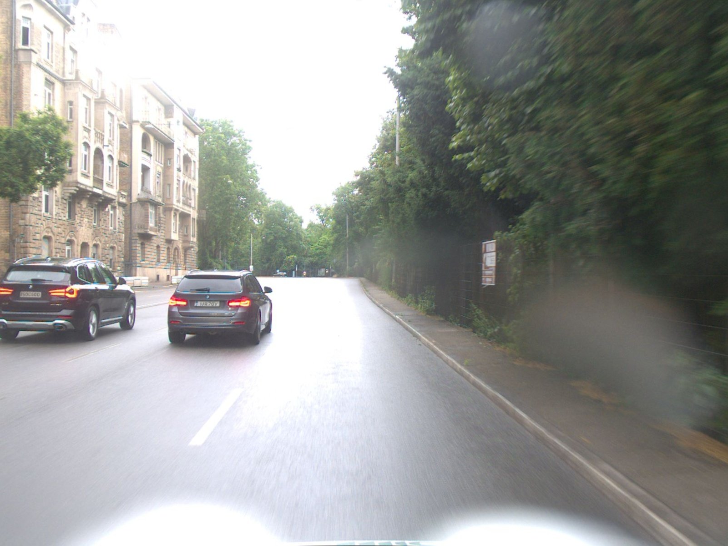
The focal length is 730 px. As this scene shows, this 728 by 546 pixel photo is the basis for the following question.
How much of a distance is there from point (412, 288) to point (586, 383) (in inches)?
866

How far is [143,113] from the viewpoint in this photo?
70195mm

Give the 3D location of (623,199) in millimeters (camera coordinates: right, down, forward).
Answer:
(2046, -549, 5813)

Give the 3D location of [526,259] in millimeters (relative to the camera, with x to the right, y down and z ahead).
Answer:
(2721, -223, 12351)

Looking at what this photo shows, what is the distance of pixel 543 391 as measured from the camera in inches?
337

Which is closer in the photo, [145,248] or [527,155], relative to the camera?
[527,155]

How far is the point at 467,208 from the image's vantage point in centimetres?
1735

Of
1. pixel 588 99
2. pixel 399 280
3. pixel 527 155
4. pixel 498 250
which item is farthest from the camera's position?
pixel 399 280

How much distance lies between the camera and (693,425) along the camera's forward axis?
6375 millimetres

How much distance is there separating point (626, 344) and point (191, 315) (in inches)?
303

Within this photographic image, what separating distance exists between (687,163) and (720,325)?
2.04 metres

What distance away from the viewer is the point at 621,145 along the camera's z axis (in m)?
5.30

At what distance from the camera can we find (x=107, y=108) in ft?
188

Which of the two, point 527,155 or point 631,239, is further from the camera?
point 527,155

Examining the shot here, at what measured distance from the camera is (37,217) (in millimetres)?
47223

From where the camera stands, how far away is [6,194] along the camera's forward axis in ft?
124

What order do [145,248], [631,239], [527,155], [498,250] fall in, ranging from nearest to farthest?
1. [631,239]
2. [527,155]
3. [498,250]
4. [145,248]

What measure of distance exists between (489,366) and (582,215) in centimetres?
421

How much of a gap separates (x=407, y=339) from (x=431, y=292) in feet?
22.8

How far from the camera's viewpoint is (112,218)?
61.5 metres

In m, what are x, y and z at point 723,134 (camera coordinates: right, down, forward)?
(2.01, -0.74, 4.13)

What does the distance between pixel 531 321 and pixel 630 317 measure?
3.79 meters

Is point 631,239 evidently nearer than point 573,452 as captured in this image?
No
